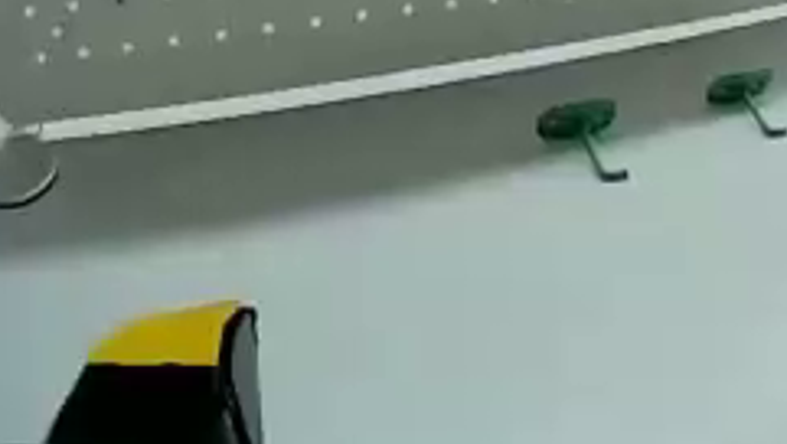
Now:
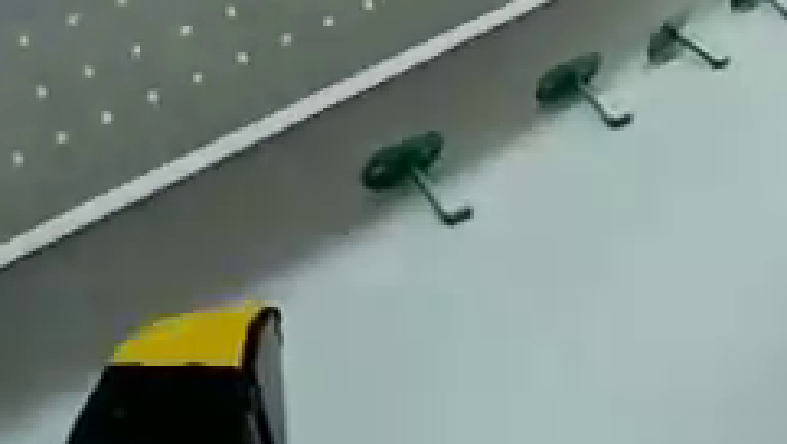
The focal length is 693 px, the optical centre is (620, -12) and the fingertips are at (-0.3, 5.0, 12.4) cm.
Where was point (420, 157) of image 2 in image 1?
[593, 121]
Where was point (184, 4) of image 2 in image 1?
out of view
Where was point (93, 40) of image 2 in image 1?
out of view
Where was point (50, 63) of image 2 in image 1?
out of view
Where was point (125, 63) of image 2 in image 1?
out of view
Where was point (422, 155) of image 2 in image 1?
[595, 119]
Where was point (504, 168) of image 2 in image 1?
[666, 148]
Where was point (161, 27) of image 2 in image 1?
out of view
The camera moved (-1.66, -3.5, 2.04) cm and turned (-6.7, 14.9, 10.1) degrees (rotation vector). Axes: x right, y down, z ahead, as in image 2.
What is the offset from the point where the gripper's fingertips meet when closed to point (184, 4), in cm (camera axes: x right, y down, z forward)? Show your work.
Same point in image 1: out of view, so can't triangulate
Depth ≈ 27.2 cm
Right of the camera ≈ -20.0 cm
Down from the camera ≈ 0.7 cm
From the fingertips = (right, down, depth) - fingertips = (-20.0, 0.7, 27.2) - (-0.3, 5.0, 12.4) = (-19.7, -4.3, 14.8) cm
Between the fingers? no
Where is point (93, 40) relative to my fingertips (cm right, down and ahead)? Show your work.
Same point in image 1: out of view, so can't triangulate
Depth ≈ 23.8 cm
Right of the camera ≈ -23.1 cm
Down from the camera ≈ 2.3 cm
From the fingertips = (right, down, depth) - fingertips = (-23.1, 2.3, 23.8) - (-0.3, 5.0, 12.4) = (-22.8, -2.7, 11.4) cm
Between the fingers? no
